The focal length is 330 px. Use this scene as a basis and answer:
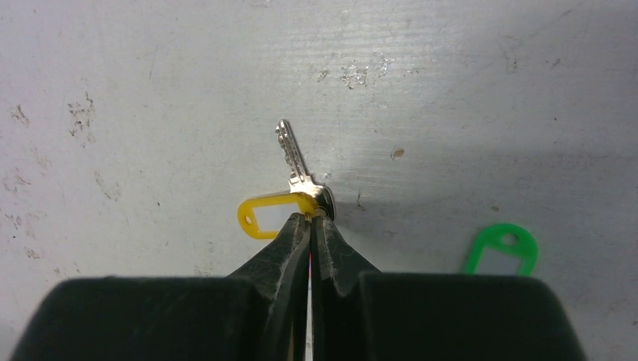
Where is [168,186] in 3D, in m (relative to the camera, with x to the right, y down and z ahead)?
(-0.090, 0.004, 0.196)

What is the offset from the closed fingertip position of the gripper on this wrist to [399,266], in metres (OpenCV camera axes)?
(0.041, 0.022, 0.002)

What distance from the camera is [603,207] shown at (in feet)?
0.371

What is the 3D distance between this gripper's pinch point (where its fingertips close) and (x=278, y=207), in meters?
0.024

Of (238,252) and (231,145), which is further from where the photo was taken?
(238,252)

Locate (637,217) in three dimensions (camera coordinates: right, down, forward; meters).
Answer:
(0.109, 0.013, 0.110)

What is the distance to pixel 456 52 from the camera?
0.117 m

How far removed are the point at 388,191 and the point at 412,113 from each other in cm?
3.5

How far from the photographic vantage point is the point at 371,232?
15.2cm

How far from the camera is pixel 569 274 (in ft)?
0.405

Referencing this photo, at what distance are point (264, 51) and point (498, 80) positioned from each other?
3.78 inches

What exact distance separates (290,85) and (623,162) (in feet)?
0.411

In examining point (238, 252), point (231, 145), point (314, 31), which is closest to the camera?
point (314, 31)

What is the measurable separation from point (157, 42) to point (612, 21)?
18.7 cm

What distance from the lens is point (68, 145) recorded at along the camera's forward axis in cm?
22.4

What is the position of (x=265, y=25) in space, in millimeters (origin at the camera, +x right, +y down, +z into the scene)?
(-23, -68, 142)

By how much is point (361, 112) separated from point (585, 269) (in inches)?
4.10

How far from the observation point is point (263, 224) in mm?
175

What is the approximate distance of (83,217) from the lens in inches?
9.57

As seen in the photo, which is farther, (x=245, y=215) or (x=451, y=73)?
(x=245, y=215)

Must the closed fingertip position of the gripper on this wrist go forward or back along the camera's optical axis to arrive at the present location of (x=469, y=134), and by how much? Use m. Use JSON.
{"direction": "back", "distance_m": 0.026}

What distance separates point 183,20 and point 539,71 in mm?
154

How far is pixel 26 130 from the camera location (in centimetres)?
23.8

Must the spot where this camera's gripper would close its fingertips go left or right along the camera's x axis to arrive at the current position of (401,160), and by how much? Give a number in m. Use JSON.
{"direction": "right", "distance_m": 0.038}

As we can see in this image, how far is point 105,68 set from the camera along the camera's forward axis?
0.188m

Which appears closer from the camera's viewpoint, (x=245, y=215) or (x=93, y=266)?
(x=245, y=215)

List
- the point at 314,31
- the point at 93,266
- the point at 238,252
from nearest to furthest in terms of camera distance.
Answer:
the point at 314,31 < the point at 238,252 < the point at 93,266
